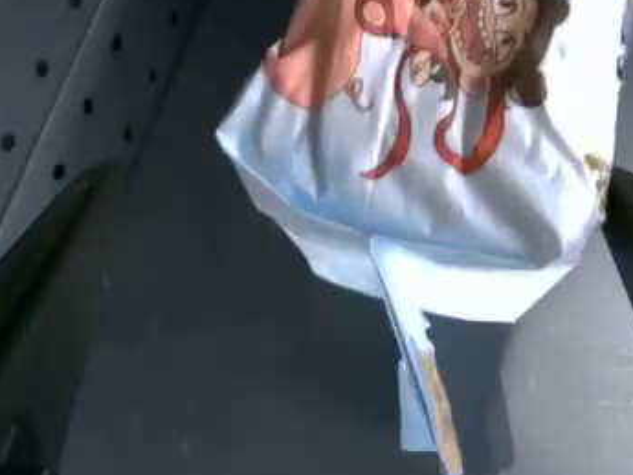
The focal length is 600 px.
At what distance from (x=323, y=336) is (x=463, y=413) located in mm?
53

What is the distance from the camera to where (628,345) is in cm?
19.0

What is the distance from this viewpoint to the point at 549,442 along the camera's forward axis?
0.190 m

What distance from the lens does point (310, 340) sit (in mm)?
218

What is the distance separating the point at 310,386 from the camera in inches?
8.44

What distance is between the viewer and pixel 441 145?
0.346 feet

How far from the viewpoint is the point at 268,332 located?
0.222 m

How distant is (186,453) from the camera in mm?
222

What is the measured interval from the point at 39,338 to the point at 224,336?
14.1 cm

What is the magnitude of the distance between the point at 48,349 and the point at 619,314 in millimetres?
169

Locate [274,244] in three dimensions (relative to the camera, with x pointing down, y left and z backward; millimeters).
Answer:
(2, 17, -229)

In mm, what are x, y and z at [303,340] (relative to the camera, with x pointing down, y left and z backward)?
(36, 5, -218)

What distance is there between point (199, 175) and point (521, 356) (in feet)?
0.454

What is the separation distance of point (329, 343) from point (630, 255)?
0.399ft

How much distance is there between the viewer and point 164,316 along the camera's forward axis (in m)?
0.236

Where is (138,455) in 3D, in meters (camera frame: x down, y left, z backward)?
(0.080, 0.066, -0.227)

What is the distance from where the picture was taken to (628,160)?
0.197 meters

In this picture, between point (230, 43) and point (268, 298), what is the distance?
0.354 feet
